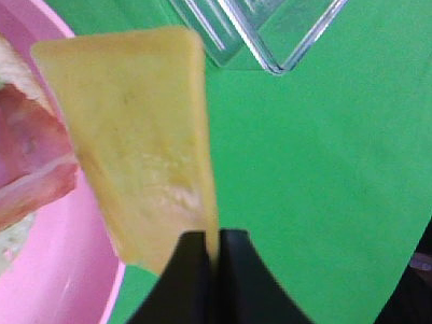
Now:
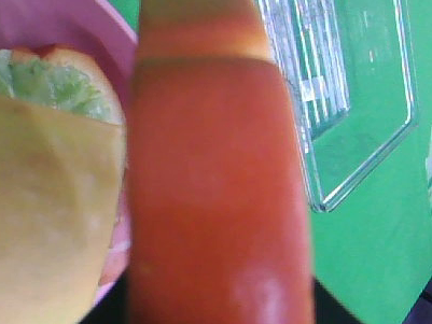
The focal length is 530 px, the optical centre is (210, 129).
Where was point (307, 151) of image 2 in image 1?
[243, 14]
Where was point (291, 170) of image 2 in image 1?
moved
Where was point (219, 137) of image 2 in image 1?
out of view
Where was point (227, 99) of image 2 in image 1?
out of view
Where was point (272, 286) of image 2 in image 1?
moved
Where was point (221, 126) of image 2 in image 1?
out of view
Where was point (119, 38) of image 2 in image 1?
out of view
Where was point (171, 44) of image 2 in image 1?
out of view
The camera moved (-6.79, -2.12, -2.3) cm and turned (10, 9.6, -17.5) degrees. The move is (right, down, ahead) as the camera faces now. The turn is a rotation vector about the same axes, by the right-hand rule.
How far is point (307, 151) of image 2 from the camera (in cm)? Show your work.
Match in image 1: (243, 14)
Lens distortion: small
Without the rotation = (243, 14) rotated by (-10, -9.6, 17.5) degrees = (174, 109)
Parallax in x = 174 − 307 = -133 px
Pixels from centre = 174 − 210 = -36 px
Depth = (focal length × move right − pixels from centre × move ahead) / parallax = (530 × (-6.79) − (-36) × (-2.3)) / (-133) = (-3598.7 − 82.8) / (-133) = -3681.5 / (-133) = 27.7 cm
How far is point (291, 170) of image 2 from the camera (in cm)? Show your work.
Match in image 1: it moved, so can't triangulate
Estimated depth ≈ 6.2 cm
